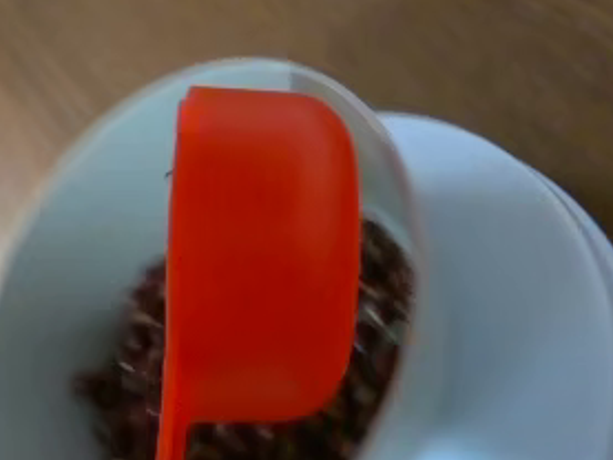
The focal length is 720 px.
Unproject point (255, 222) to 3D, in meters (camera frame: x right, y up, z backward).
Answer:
(-0.007, 0.001, -0.098)

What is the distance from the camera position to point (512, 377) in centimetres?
15.6

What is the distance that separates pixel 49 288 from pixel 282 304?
0.373ft

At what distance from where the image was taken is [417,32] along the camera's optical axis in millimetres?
261

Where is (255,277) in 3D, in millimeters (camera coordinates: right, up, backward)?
(-7, -6, -97)

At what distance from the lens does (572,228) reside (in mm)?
164

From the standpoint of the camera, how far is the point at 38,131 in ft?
1.185

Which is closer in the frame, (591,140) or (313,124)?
(313,124)

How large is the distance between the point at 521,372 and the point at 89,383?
109 millimetres

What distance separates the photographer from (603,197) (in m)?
0.206

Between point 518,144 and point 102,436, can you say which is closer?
point 102,436

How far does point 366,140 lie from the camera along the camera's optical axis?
14.9cm

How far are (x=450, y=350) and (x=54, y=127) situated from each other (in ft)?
0.864

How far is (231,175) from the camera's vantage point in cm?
10.0

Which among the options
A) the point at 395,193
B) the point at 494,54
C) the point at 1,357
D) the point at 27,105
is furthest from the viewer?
the point at 27,105

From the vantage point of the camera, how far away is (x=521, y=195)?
17.2 cm

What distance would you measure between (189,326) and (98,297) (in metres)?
0.112

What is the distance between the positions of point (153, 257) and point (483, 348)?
9.4 cm

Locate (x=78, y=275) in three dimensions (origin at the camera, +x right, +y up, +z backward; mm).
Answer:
(-64, -13, -194)

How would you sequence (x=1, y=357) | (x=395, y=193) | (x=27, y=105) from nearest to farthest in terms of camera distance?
1. (x=395, y=193)
2. (x=1, y=357)
3. (x=27, y=105)

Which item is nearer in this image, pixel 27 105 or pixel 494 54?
pixel 494 54

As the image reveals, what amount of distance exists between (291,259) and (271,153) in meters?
0.015

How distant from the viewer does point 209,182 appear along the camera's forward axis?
0.099m
